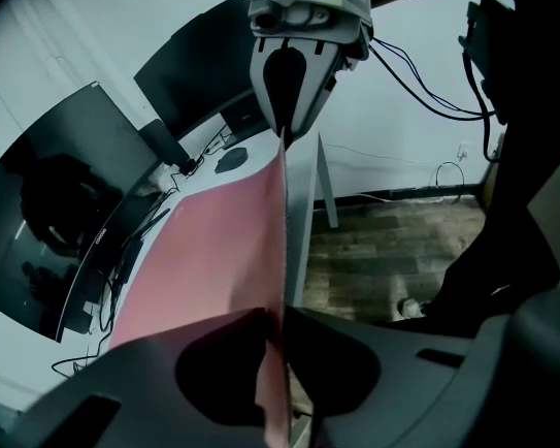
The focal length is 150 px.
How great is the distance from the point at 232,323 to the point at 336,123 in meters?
0.889

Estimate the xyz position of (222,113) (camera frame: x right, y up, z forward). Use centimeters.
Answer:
(-21.5, 43.1, 50.9)

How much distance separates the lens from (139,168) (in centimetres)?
35.5

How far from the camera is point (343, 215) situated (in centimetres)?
108.0

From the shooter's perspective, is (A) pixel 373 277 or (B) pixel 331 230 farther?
(B) pixel 331 230

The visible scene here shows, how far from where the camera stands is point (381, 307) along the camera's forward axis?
2.181ft

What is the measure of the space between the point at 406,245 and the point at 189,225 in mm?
1074

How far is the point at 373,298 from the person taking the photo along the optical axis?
2.306 feet

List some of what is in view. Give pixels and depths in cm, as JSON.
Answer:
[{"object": "mat", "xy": [219, 249], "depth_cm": 18.8}]

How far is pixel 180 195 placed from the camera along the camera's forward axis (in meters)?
0.422

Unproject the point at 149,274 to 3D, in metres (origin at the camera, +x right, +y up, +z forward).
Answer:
(-0.253, -0.094, 0.235)

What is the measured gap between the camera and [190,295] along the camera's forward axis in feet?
0.519

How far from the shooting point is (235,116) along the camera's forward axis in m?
0.524

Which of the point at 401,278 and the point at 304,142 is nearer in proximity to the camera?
the point at 304,142

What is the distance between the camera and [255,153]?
370 millimetres

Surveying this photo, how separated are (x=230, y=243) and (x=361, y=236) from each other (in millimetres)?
950

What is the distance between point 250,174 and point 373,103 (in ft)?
2.376

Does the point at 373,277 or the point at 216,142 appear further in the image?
the point at 373,277
